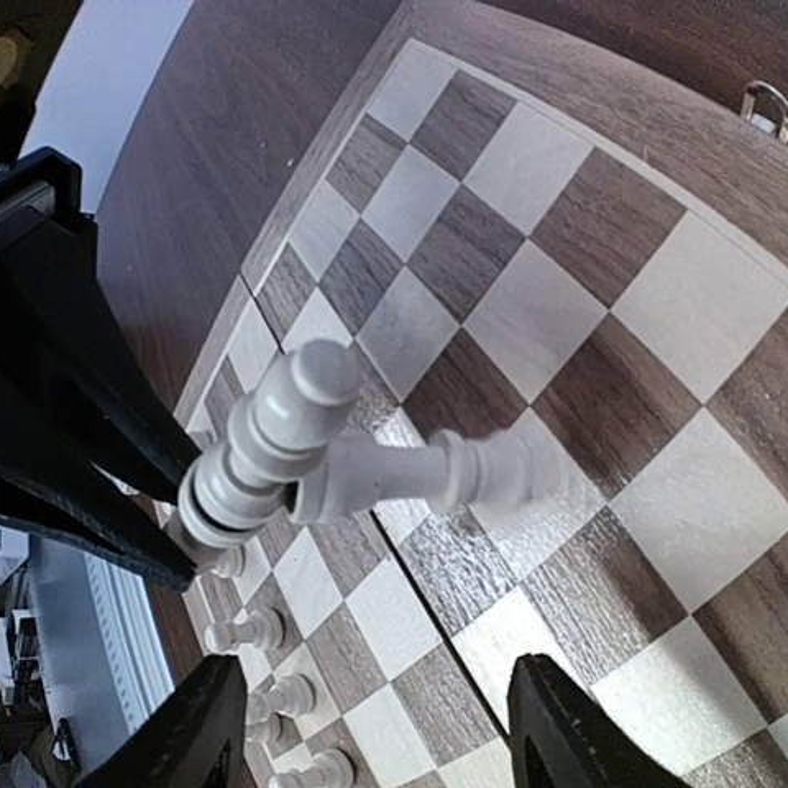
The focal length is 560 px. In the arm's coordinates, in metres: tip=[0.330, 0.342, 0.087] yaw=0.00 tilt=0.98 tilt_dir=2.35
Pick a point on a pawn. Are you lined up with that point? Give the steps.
Pawn: pixel (263, 631)
Where the gripper would land if lowered vertically: (516, 640)
Error right in the image ≈ -0.101 m
Error up in the image ≈ -0.010 m
Image right, in the arm's axes = (cos(yaw), sin(yaw)) = (cos(0.00), sin(0.00)) = (1.000, 0.000)
Image up, in the arm's axes = (-sin(yaw), cos(yaw)) = (0.000, 1.000)
Move = error right × image right + error up × image up = -0.101 × (1.000, 0.000) + (-0.010) × (0.000, 1.000) = (-0.101, -0.010) m
Target = tip + move = (0.330, 0.342) + (-0.101, -0.010) = (0.229, 0.332) m
Distance to move = √((-0.101)² + (-0.010)²) = 0.101 m
Lined up (within 0.02 m)? 0.101 ≥ 0.02, so no
